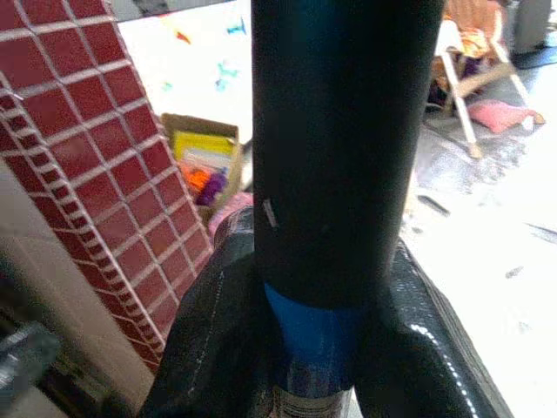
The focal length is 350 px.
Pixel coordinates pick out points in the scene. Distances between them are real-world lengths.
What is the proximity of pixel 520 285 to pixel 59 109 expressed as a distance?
4.176 ft

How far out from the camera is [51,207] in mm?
404

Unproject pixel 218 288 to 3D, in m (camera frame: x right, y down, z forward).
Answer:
(-0.010, 0.015, 0.061)

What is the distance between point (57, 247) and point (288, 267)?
0.508 meters

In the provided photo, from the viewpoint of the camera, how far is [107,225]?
1.441ft

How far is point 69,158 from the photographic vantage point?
39.6cm

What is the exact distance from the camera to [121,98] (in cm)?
45.3

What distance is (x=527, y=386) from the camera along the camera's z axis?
2.849 ft

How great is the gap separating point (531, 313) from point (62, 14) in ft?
4.124

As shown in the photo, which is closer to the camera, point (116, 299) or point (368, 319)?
point (368, 319)

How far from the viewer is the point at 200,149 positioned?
1.050 meters

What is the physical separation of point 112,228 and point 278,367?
1.414ft

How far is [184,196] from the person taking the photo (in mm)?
551

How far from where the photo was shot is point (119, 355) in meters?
0.634

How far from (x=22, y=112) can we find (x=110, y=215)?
14.4 centimetres

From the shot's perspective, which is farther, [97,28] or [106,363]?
[106,363]

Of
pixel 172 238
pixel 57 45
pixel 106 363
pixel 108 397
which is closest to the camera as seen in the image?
pixel 57 45

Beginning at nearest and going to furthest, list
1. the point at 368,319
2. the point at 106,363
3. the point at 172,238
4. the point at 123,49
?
the point at 368,319 → the point at 123,49 → the point at 172,238 → the point at 106,363

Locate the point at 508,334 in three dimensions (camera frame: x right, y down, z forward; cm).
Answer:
(63.9, 36.1, 98.0)

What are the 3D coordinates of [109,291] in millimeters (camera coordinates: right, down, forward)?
(-222, 115, 467)

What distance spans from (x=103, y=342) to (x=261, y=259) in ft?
2.302

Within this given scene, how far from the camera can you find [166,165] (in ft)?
1.708

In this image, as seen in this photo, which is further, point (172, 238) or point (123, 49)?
point (172, 238)
